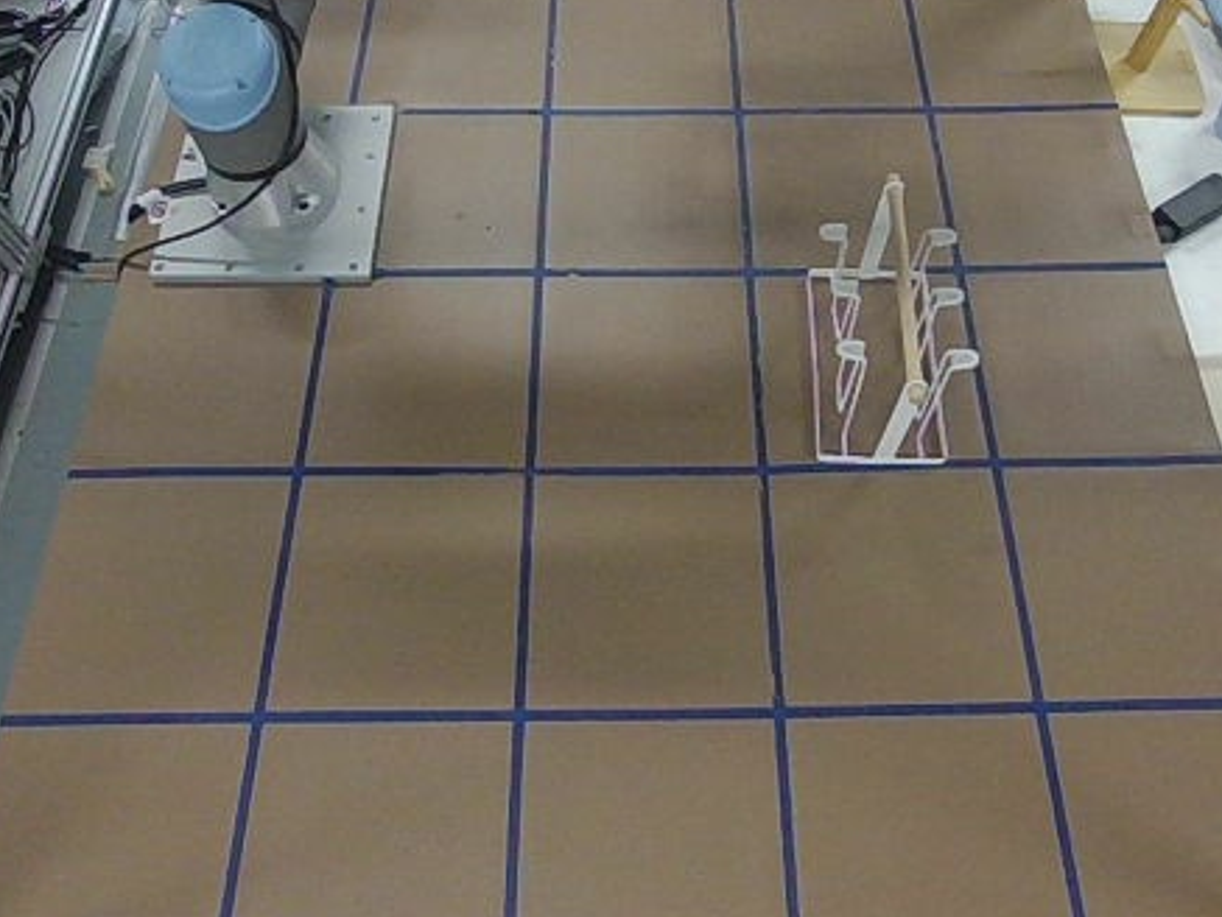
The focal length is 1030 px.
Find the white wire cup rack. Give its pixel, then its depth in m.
(882, 367), 1.115 m
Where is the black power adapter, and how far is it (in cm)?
(1215, 194), 130.4 cm
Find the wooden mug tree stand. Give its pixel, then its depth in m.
(1153, 62), 1.408 m
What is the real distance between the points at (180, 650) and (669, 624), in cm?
46.4
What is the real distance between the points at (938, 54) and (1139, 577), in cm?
69.5
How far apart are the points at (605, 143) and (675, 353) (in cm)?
30.4
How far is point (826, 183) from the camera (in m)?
1.240
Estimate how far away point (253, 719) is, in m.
0.947
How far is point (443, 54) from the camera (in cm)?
134.6
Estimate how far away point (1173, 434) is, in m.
1.072
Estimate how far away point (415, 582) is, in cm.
100.6
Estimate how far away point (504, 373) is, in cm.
111.6
